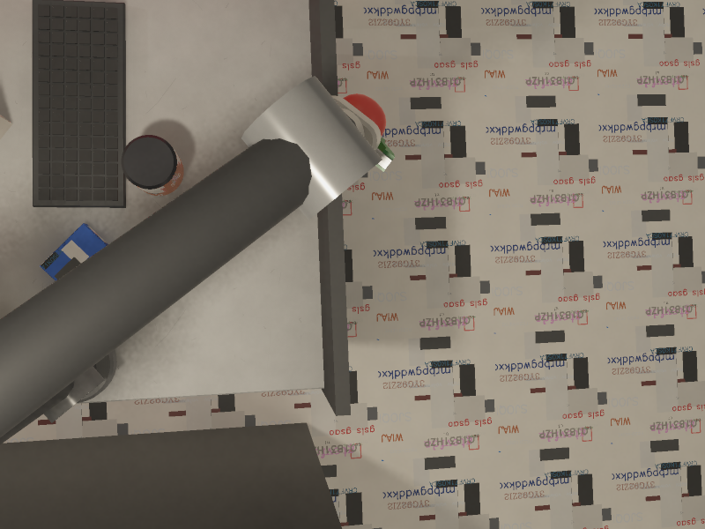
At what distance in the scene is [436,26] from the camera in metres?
2.016

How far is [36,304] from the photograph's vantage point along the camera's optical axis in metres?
0.520

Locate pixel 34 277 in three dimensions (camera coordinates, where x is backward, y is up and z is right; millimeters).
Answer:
(-1111, -19, -465)

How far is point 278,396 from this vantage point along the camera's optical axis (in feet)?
6.439

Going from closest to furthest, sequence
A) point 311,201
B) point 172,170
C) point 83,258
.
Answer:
1. point 311,201
2. point 172,170
3. point 83,258

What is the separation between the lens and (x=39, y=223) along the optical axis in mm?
1112

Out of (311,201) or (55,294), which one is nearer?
(55,294)

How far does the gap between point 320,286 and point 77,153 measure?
0.406m

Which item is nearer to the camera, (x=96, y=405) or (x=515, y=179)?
(x=96, y=405)

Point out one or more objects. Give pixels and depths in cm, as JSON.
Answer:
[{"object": "box", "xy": [73, 251], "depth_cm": 109.4}, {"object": "keyboard", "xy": [78, 103], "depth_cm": 110.5}, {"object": "can", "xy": [152, 165], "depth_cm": 102.5}]

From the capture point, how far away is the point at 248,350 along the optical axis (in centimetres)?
115.1

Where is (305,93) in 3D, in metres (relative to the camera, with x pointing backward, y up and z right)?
(-0.624, 0.141, -0.039)

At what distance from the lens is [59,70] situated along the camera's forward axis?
1102 millimetres

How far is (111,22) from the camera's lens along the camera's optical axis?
110.8 centimetres

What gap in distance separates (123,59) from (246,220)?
25.19 inches

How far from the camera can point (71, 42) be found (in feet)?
3.613

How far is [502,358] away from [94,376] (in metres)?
1.295

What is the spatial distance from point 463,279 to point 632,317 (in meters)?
0.488
